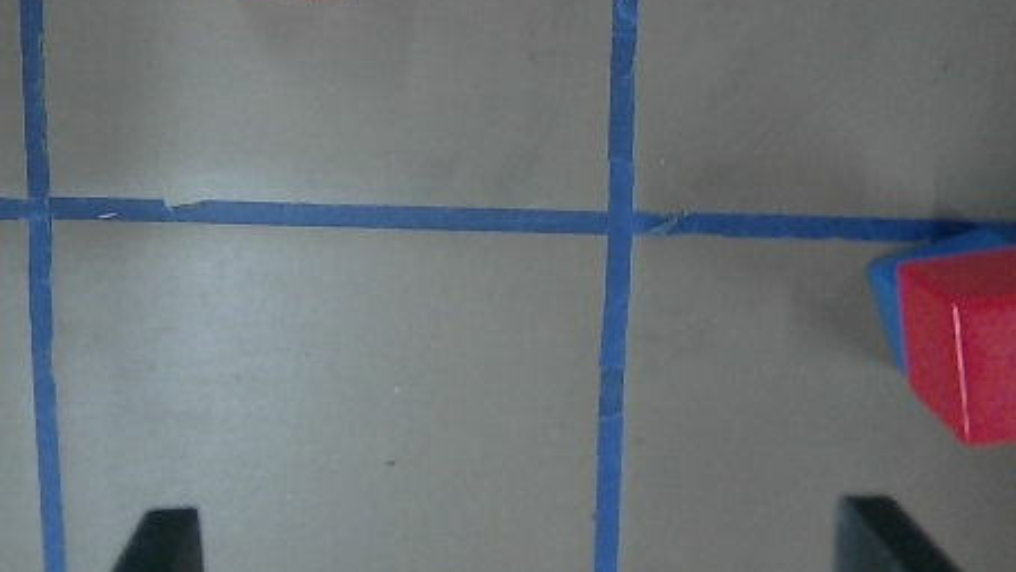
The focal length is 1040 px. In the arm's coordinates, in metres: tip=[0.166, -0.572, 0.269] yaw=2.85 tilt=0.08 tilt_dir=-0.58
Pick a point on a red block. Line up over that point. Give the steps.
Red block: at (1005, 328)
Going straight down, the gripper lands at: (517, 232)
Offset right in the picture ≈ 0.153 m
Offset up in the picture ≈ -0.017 m
Picture right, in the arm's axes = (cos(yaw), sin(yaw)) = (cos(2.85), sin(2.85)) = (-0.958, 0.287)
Picture up, in the arm's axes = (-sin(yaw), cos(yaw)) = (-0.287, -0.958)
Move = offset right × picture right + offset up × picture up = 0.153 × (-0.958, 0.287) + (-0.017) × (-0.287, -0.958) = (-0.142, 0.060) m
New position = tip + move = (0.166, -0.572) + (-0.142, 0.060) = (0.024, -0.512) m
Length of the move = √((-0.142)² + 0.060²) = 0.154 m
Already lined up (within 0.02 m)? 0.154 ≥ 0.02, so no
